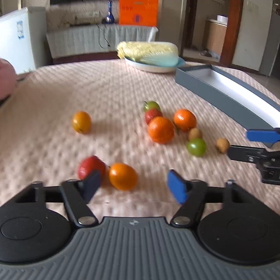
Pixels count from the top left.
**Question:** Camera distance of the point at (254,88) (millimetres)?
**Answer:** 361 mm.

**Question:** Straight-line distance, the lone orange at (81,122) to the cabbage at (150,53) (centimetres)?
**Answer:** 33.9 cm.

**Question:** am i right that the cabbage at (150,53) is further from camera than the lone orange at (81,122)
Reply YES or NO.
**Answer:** YES.

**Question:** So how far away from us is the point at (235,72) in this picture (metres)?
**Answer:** 0.586 m.

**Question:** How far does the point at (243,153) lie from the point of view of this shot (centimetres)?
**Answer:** 16.4 cm.

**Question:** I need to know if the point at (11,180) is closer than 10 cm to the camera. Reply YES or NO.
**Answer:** NO.

